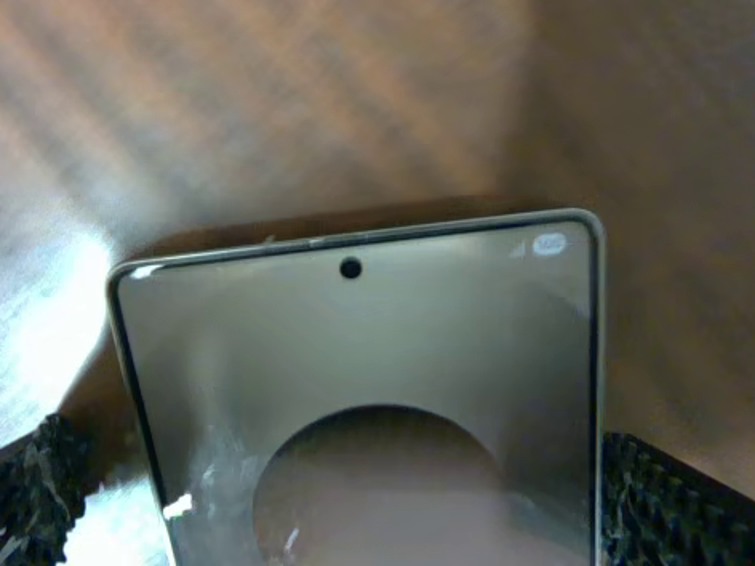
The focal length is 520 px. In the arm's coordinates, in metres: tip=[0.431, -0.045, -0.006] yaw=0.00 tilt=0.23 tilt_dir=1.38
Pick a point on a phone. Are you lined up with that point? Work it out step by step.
Phone: at (362, 366)
Spot straight below the gripper: (341, 458)
Offset right in the picture ~ 0.004 m
Offset up in the picture ~ 0.018 m
Picture right, in the arm's axes = (cos(yaw), sin(yaw)) = (cos(0.00), sin(0.00)) = (1.000, 0.000)
Picture up, in the arm's axes = (-sin(yaw), cos(yaw)) = (0.000, 1.000)
Move = offset right * picture right + offset up * picture up = 0.004 * (1.000, 0.000) + 0.018 * (0.000, 1.000) = (0.004, 0.018) m
New position = tip + move = (0.431, -0.045) + (0.004, 0.018) = (0.435, -0.027) m
Length of the move = sqrt(0.004**2 + 0.018**2) = 0.018 m
Lined up (within 0.02 m)? 0.018 < 0.02, so yes
